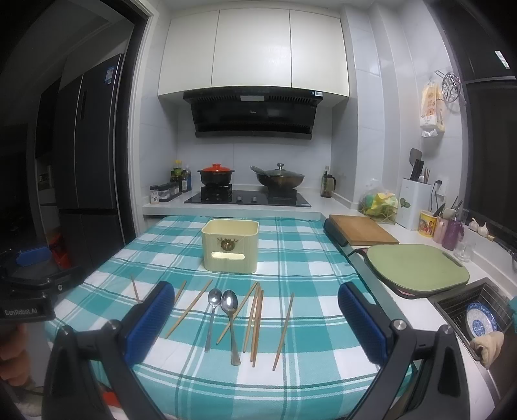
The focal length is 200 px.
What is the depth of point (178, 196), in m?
1.341
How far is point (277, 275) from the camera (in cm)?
57.0
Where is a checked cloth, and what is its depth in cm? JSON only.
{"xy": [323, 372], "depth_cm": 25.9}
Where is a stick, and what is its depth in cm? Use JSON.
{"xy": [288, 315], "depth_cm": 40.7}
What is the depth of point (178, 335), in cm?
33.5
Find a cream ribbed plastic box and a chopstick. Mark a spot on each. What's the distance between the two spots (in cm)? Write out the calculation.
Cream ribbed plastic box: at (230, 242), depth ≈ 54.0 cm
Chopstick: at (209, 282), depth ≈ 51.9 cm
Difference across the image ≈ 12.3 cm
Depth difference = 54.0 - 51.9 = 2.1 cm
Total distance = √(difference across the image² + depth difference²) = √(12.3² + 2.1²) = 12.5 cm
